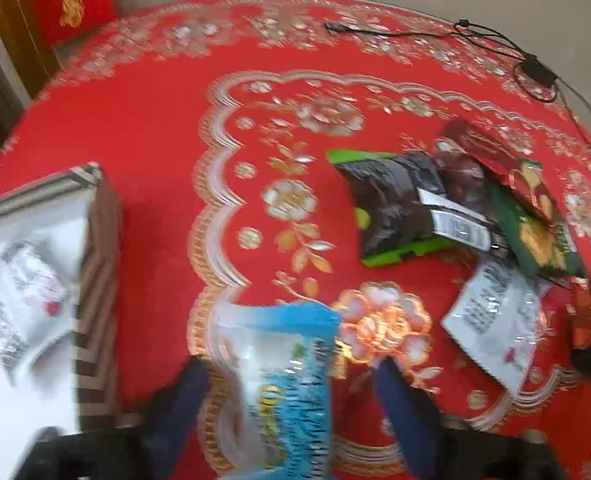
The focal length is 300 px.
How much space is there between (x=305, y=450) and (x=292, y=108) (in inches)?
7.97

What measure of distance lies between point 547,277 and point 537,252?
36 mm

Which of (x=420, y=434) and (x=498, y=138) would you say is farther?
(x=498, y=138)

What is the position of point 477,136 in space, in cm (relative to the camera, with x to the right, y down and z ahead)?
(9.8, -6.0, 13.6)

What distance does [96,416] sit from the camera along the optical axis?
0.254 feet

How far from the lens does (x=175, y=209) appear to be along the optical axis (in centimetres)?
15.1

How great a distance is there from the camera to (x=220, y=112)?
193 mm

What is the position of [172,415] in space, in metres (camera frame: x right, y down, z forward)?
(-0.036, 0.050, 0.071)

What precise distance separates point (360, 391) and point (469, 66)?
1.331ft

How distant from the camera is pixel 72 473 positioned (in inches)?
1.66

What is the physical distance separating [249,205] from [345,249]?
5.4 cm

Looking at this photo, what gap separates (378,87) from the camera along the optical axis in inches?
8.98

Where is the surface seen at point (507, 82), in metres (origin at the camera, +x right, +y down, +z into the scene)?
(0.299, -0.239, 0.307)

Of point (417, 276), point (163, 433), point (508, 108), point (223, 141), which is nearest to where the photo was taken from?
point (163, 433)

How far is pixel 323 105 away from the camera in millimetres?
204

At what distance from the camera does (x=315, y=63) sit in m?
0.238

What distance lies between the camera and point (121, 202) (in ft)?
0.468

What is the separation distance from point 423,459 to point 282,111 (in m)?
0.207

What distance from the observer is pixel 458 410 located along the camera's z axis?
0.366 feet

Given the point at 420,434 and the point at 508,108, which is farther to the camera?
the point at 508,108

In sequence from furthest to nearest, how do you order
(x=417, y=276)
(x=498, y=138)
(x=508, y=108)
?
(x=508, y=108)
(x=498, y=138)
(x=417, y=276)

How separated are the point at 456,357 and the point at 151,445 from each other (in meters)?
0.136
